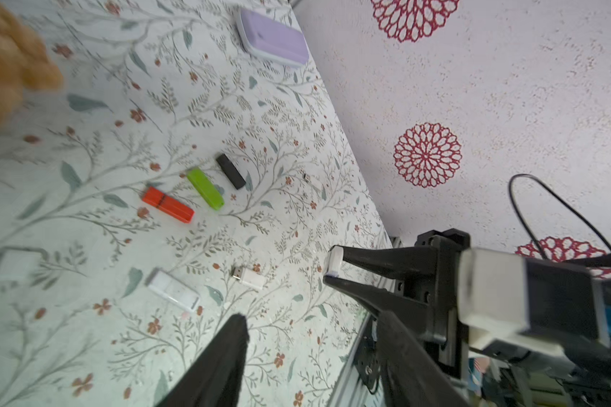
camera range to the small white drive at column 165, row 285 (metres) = 0.26
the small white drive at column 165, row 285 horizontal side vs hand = left
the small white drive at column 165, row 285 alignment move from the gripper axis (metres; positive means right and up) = -0.16, -0.12
